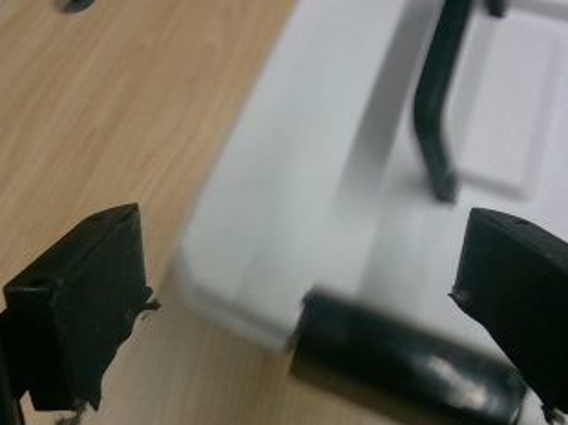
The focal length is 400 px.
Prompt: How far do you reckon point (x=10, y=97) is from point (x=172, y=400) in inches? A rough figure will do.
Response: 12in.

Prompt: How far do you reckon point (x=99, y=146) is from point (x=196, y=356) in inches? A rough figure will do.
Response: 8in.

Prompt: How far do you reckon point (x=30, y=342) is from point (x=183, y=365) in inches? A rough figure will do.
Response: 9in.

Prompt: Give the depth of point (x=99, y=146) relative to the camera. [inches] A rough figure will do.
Response: 13in.

Prompt: Is point (x=30, y=342) nearer to the camera than point (x=148, y=161), or the other way round?
Response: Point (x=30, y=342).

Prompt: closer to camera: point (x=10, y=97) or point (x=196, y=356)?
Response: Point (x=196, y=356).

Prompt: Can you tell how far point (x=172, y=400) is from the camera in inches? A rough figure will do.
Response: 10in.

Prompt: Guess how far point (x=183, y=365) is from the lens. [inches] A rough figure will do.
Response: 10in.

